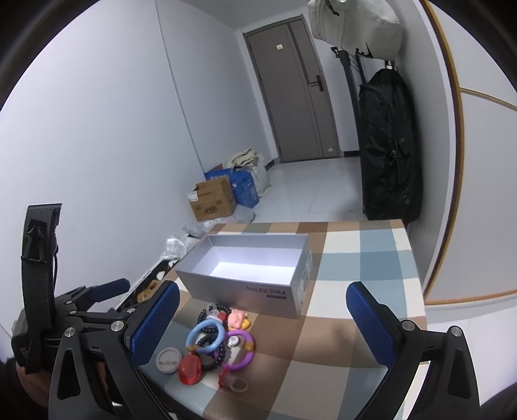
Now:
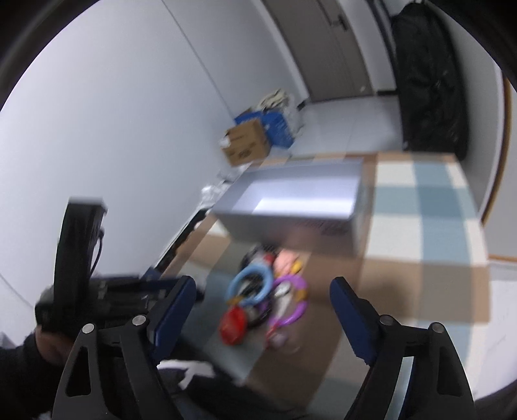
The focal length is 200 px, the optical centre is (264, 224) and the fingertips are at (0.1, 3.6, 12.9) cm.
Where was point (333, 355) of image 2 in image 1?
[277, 394]
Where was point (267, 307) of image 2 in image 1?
[220, 355]
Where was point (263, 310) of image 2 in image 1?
[216, 357]
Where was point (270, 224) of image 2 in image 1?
[225, 286]
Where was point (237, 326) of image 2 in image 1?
[193, 370]
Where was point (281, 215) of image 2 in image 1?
[234, 279]
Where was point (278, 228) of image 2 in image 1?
[231, 290]
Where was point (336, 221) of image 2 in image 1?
[279, 288]
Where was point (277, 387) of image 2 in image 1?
[230, 418]
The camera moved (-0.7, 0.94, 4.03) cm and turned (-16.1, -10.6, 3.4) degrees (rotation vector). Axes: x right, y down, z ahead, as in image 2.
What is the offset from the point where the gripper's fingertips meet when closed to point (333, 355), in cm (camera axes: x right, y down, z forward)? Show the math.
Match in image 1: (277, 394)
Lens distortion: too large to triangulate
Depth ≈ 12.7 cm
Right of the camera ≈ 5.6 cm
Down from the camera ≈ 10.4 cm
From the fingertips = (right, down, depth) − fingertips = (5.6, 10.4, 12.7) − (0.1, 3.6, 12.9) = (5.5, 6.8, -0.2) cm
Would the fingertips close on that exact spot? no
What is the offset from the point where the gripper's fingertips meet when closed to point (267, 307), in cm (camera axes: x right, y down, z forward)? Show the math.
Match in image 1: (220, 355)
Lens distortion: too large to triangulate
Depth ≈ 16.9 cm
Right of the camera ≈ 0.3 cm
Down from the camera ≈ 7.5 cm
From the fingertips = (right, down, depth) − fingertips = (0.3, 7.5, 16.9) − (0.1, 3.6, 12.9) = (0.2, 3.9, 4.0) cm
Would the fingertips close on that exact spot? no
